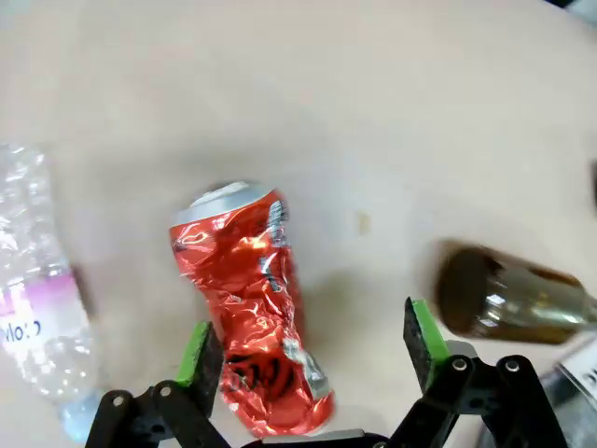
Work out whether the point at (75,301) or the small plastic bottle located at (37,308) is the more distant one. Reply in plain English.
=> The point at (75,301) lies farther out.
From where the camera sits, does the crushed red can located at (253,308) lie nearer than the point at (406,248)?
=> yes
Tell me the distance from the camera to the point at (576,188). Reply in plain English.
=> Estimated at 8.8 in.
What is the true 3D distance from the point at (104,77) to the point at (576,188)? Reply in plain English.
=> I'd say 14.5 in.
Estimate depth: the point at (514,168). Reply in plain English.
=> Roughly 8.3 in.
Could you tell me how far apart the crushed red can located at (253,308) and the small plastic bottle located at (37,308) really are? Reply in plain English.
=> My estimate is 4.2 in.
nearer the camera? the point at (104,77) or the point at (545,133)
Reply in plain English.
=> The closer one is the point at (104,77).
From the camera, how far is the point at (312,21)? Reply in plain English.
=> Roughly 7.2 in.
